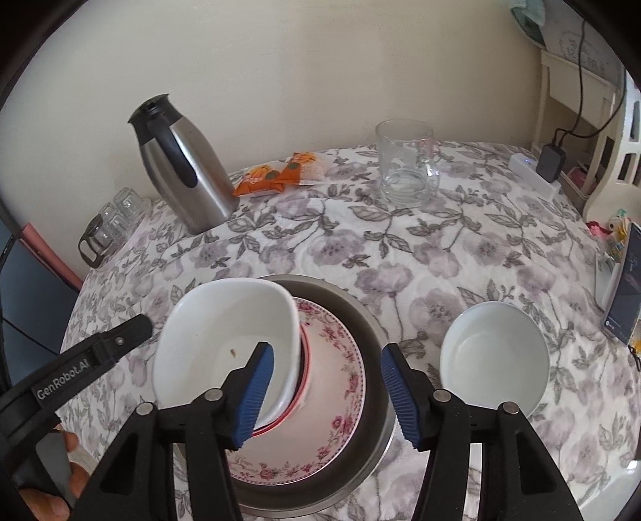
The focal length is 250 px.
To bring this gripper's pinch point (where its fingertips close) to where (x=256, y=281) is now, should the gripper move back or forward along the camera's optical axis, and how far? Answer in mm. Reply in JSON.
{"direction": "forward", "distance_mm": 41}

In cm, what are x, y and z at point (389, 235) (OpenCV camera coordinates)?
(8.7, -6.4, 32.0)

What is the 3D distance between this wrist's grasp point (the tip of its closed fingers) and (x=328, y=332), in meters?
0.095

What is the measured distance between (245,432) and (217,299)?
134 mm

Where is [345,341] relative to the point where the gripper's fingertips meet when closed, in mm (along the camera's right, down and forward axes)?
(16, 14, 78)

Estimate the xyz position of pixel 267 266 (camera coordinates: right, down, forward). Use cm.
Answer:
(-8.1, -2.3, 33.9)

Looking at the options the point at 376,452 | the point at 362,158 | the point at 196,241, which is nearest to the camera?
the point at 376,452

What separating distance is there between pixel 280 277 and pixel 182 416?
0.196m

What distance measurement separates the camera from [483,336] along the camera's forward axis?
19.9 centimetres

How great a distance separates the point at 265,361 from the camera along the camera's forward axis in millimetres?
104

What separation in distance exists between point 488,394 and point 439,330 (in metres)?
0.090

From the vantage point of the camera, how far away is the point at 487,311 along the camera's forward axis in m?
0.191

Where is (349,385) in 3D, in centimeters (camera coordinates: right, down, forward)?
(2.1, 8.5, 19.3)

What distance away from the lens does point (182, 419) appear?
0.064 meters

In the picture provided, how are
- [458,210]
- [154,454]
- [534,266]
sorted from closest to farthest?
1. [154,454]
2. [534,266]
3. [458,210]

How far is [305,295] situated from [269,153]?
440 millimetres

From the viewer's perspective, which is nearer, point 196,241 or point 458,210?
point 458,210

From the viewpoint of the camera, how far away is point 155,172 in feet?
1.018

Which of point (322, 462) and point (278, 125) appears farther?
point (278, 125)

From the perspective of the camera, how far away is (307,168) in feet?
1.277

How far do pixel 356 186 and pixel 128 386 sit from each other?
1.650 feet

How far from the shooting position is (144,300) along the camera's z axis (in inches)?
14.30

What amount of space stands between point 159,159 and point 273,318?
0.341 m

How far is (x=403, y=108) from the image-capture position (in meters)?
0.415

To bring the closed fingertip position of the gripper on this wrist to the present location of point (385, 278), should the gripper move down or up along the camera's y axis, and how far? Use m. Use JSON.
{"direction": "up", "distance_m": 0.042}

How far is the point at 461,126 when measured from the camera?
421 mm

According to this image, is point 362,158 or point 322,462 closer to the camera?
point 322,462
